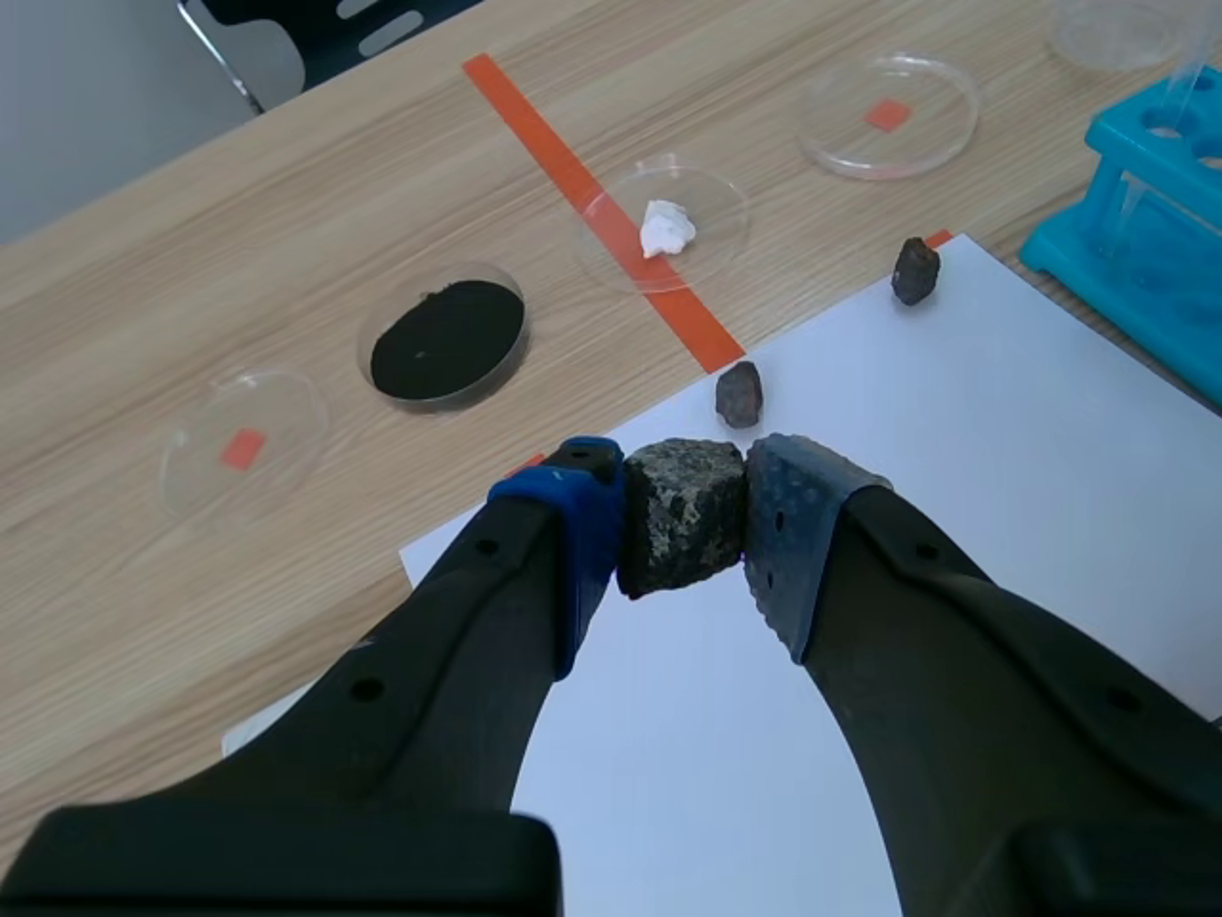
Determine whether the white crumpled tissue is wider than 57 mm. no
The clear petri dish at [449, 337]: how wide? I'd estimate 90 mm.
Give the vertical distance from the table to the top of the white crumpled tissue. Its top is 16 mm up.
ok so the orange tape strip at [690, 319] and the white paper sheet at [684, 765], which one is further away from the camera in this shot The orange tape strip sits farther back.
